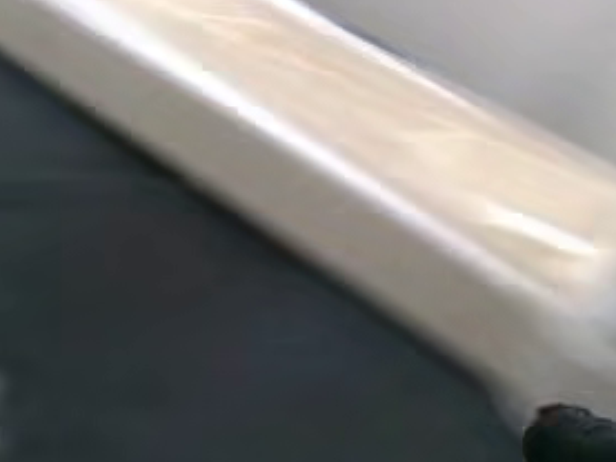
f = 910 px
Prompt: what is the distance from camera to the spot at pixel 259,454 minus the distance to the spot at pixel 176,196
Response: about -11.1 centimeters

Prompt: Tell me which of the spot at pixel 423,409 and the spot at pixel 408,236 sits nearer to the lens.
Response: the spot at pixel 423,409

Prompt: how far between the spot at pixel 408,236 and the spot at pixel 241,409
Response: about 10.4 centimeters

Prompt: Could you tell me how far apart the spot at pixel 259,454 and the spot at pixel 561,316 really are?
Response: about 11.5 centimeters

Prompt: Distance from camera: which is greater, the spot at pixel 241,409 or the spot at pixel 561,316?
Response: the spot at pixel 561,316

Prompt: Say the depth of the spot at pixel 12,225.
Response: about 24.2 centimeters

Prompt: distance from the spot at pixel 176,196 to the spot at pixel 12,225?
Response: about 7.4 centimeters

